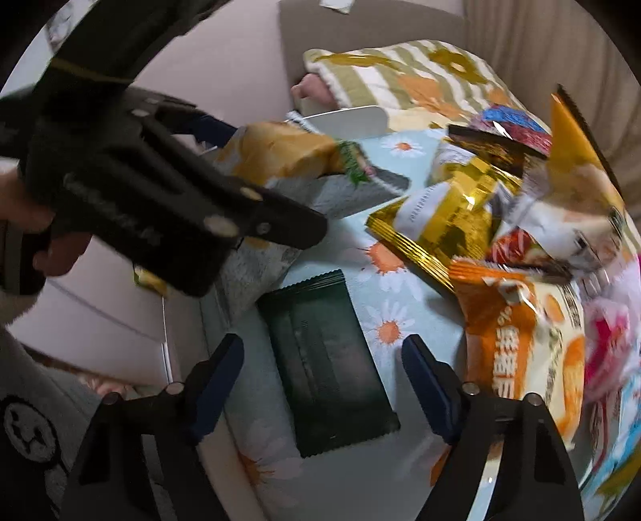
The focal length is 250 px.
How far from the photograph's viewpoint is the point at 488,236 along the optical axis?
11.2 centimetres

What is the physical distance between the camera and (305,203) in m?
0.111

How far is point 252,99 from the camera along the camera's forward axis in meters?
0.924

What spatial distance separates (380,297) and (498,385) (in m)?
0.081

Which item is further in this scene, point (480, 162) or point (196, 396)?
point (480, 162)

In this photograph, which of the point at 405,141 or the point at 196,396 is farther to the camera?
the point at 405,141

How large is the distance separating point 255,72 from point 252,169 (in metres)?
1.150

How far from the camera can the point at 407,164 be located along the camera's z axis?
0.193 metres

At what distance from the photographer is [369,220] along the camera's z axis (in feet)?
0.494

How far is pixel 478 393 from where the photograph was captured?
0.063 metres

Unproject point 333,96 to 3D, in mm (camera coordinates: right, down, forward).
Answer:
(36, -524, 604)

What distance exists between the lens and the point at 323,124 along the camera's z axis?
7.36 inches

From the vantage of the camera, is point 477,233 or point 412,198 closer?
point 477,233

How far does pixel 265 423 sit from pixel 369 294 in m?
0.092

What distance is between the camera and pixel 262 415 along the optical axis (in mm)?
108

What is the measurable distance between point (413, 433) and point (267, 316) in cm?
10.2

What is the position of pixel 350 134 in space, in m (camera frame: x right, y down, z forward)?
(0.027, -0.128, 0.205)

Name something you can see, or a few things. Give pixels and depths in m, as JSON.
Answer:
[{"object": "flat dark green packet", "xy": [329, 369], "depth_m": 0.116}, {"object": "chip bag", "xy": [289, 156], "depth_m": 0.091}]
